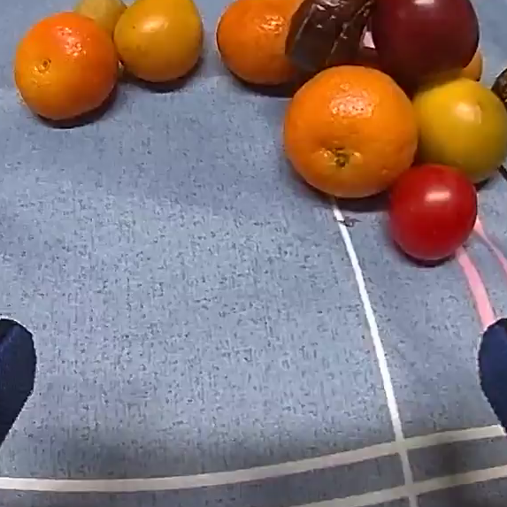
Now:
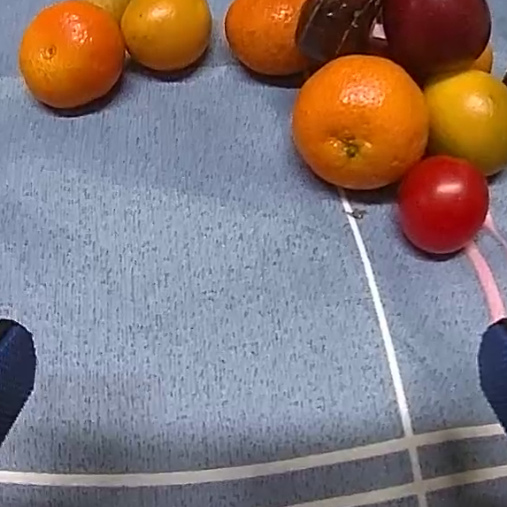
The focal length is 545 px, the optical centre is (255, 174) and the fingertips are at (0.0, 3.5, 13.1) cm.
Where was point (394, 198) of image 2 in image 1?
[385, 206]
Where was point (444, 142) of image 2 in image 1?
[433, 151]
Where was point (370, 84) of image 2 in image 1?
[358, 95]
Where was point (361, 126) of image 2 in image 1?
[350, 136]
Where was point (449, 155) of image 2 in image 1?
[438, 163]
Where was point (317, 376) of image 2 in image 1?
[309, 382]
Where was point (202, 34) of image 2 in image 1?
[194, 45]
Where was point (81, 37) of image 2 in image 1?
[75, 50]
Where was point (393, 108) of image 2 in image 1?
[381, 118]
